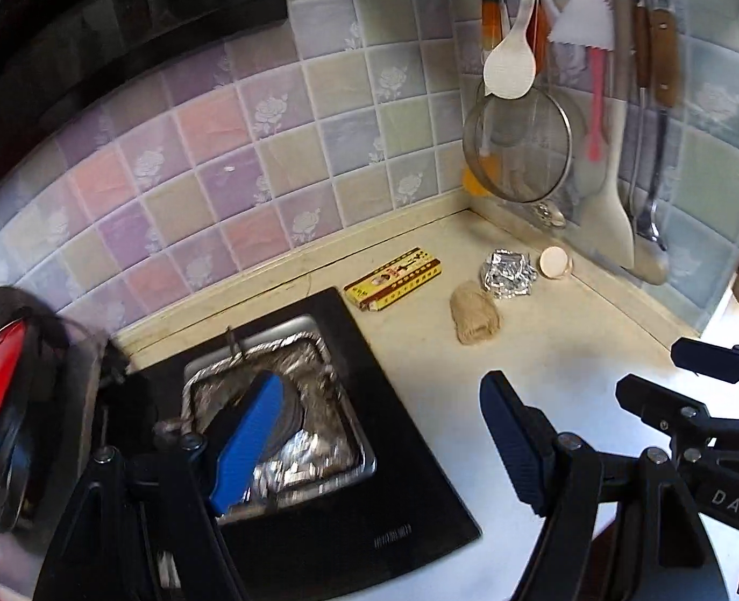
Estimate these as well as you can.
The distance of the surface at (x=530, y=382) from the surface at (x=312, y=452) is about 274 mm.
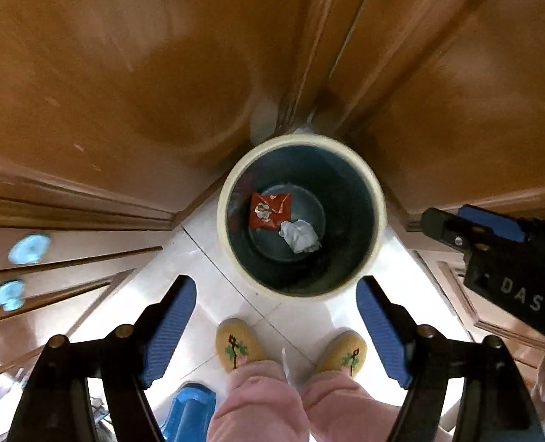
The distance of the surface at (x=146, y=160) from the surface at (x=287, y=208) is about 374 mm.
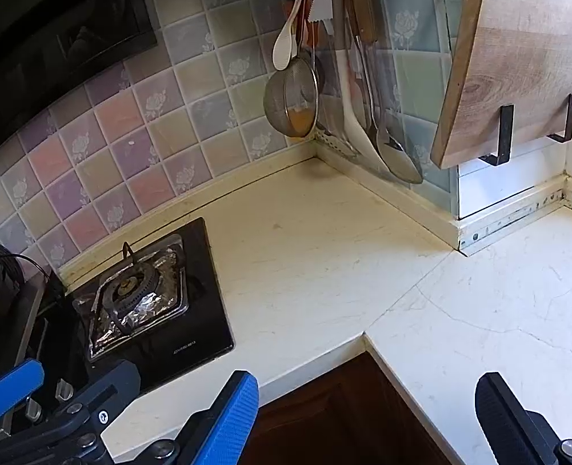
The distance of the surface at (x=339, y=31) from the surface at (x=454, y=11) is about 215 mm.
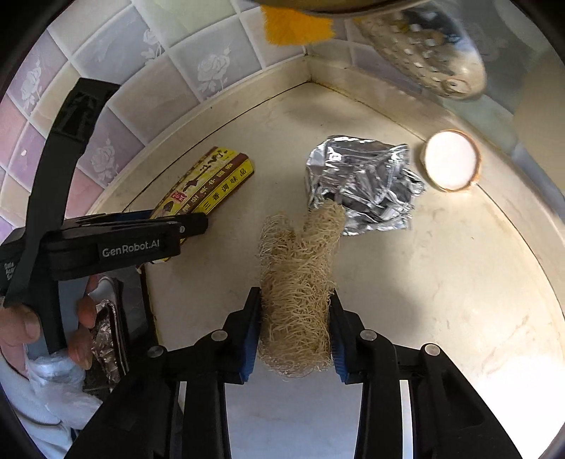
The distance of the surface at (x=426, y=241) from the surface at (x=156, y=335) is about 219 mm.
